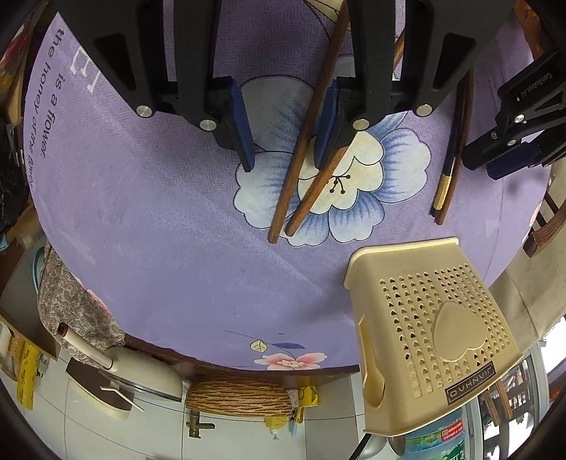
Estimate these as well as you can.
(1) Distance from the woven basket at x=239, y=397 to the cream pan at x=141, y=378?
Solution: 290 millimetres
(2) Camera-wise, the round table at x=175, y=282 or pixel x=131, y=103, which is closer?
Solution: pixel x=131, y=103
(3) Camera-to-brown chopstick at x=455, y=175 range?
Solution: 130 millimetres
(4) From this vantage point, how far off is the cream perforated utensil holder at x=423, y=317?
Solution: 122 millimetres
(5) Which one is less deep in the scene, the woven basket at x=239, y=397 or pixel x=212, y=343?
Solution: pixel x=212, y=343
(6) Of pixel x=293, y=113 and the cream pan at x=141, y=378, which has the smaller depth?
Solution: pixel x=293, y=113
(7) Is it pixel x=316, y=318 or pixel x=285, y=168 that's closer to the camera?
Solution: pixel x=285, y=168
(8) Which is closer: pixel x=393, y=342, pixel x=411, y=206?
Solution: pixel x=393, y=342
